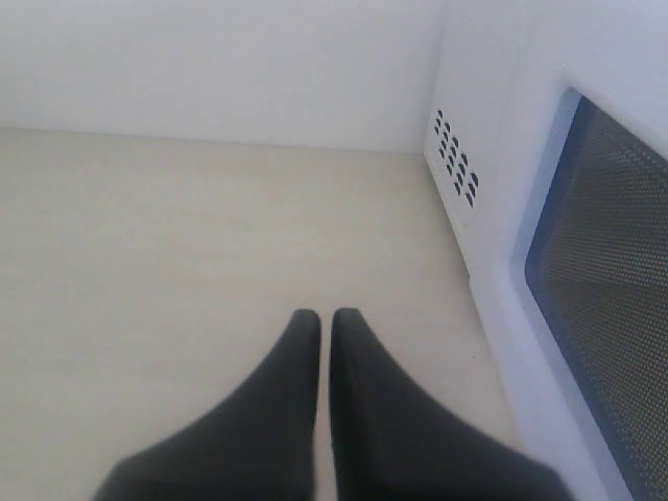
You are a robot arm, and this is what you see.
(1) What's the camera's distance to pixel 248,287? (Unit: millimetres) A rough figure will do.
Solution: 418
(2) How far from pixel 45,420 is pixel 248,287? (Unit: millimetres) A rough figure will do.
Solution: 165
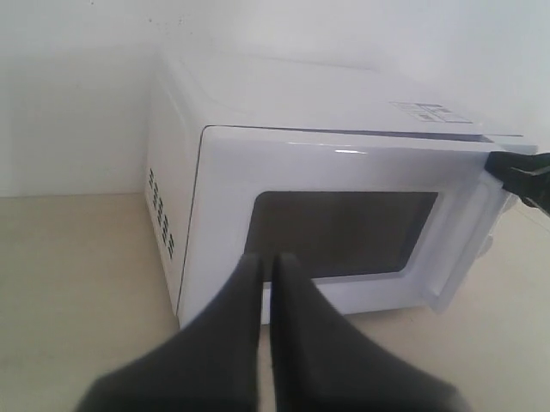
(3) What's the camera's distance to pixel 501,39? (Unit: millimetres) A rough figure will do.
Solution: 794
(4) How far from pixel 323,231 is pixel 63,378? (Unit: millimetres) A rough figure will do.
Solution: 295
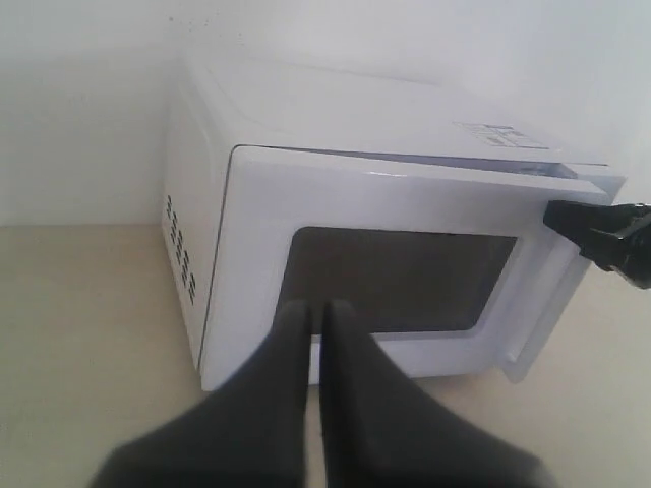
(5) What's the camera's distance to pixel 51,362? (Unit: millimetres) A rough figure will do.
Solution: 471
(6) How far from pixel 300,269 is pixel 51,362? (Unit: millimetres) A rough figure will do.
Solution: 256
